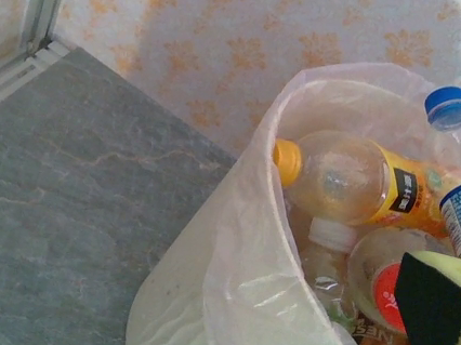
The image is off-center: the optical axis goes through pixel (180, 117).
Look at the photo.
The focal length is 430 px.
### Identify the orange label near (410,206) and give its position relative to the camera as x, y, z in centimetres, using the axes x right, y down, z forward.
(16.1, 6.2, 29.5)

